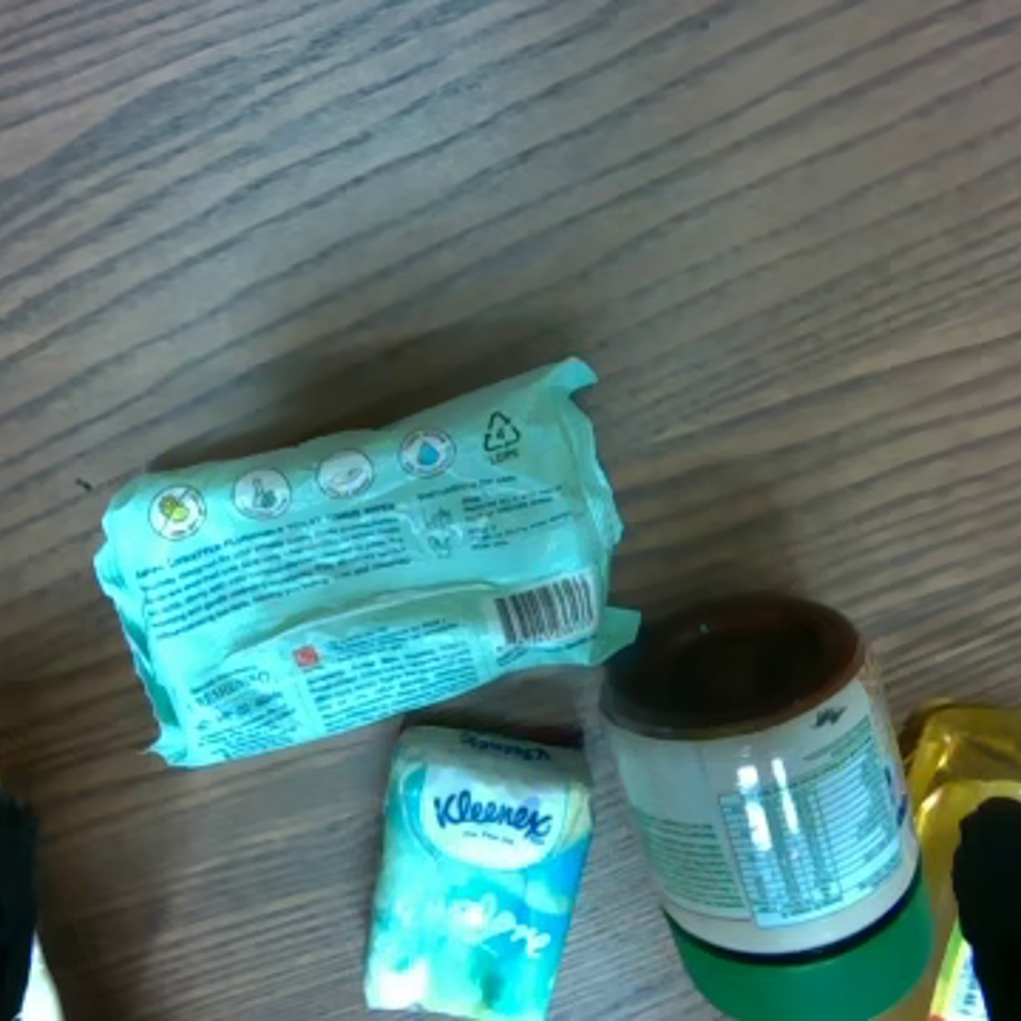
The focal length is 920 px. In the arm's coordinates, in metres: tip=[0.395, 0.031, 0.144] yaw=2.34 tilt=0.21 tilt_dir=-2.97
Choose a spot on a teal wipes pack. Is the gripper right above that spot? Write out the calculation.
Teal wipes pack: at (486, 812)
Where the gripper would land: (458, 519)
Offset right in the picture ≈ 0.005 m
Offset up in the picture ≈ -0.075 m
Picture right, in the arm's axes = (cos(yaw), sin(yaw)) = (cos(2.34), sin(2.34)) = (-0.696, 0.718)
Picture up, in the arm's axes = (-sin(yaw), cos(yaw)) = (-0.718, -0.696)
Move = offset right * picture right + offset up * picture up = 0.005 * (-0.696, 0.718) + (-0.075) * (-0.718, -0.696) = (0.050, 0.056) m
Target = tip + move = (0.395, 0.031) + (0.050, 0.056) = (0.445, 0.087) m
Distance to move = sqrt(0.050^2 + 0.056^2) = 0.075 m
Lined up (within 0.02 m)? 0.075 >= 0.02, so no
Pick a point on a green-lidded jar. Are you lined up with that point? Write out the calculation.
Green-lidded jar: at (744, 699)
Where the gripper would land: (458, 519)
Offset right in the picture ≈ 0.061 m
Offset up in the picture ≈ -0.035 m
Picture right, in the arm's axes = (cos(yaw), sin(yaw)) = (cos(2.34), sin(2.34)) = (-0.696, 0.718)
Picture up, in the arm's axes = (-sin(yaw), cos(yaw)) = (-0.718, -0.696)
Move = offset right * picture right + offset up * picture up = 0.061 * (-0.696, 0.718) + (-0.035) * (-0.718, -0.696) = (-0.017, 0.068) m
Target = tip + move = (0.395, 0.031) + (-0.017, 0.068) = (0.378, 0.099) m
Distance to move = sqrt((-0.017)^2 + 0.068^2) = 0.070 m
Lined up (within 0.02 m)? 0.070 >= 0.02, so no
